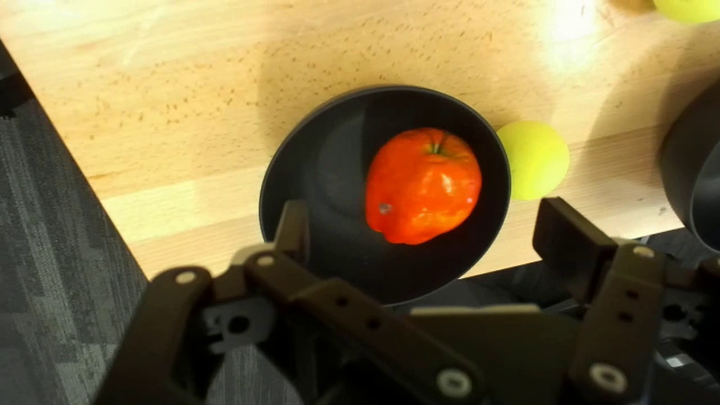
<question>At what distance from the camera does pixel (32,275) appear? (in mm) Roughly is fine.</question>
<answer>1317</answer>
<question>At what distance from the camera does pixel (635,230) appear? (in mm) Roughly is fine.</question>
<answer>407</answer>
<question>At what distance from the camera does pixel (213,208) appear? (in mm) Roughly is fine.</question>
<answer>332</answer>
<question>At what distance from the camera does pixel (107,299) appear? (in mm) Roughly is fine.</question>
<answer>1401</answer>
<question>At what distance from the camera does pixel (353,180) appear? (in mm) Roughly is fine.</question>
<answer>331</answer>
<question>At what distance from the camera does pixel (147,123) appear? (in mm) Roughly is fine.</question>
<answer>291</answer>
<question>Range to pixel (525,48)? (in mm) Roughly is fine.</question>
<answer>298</answer>
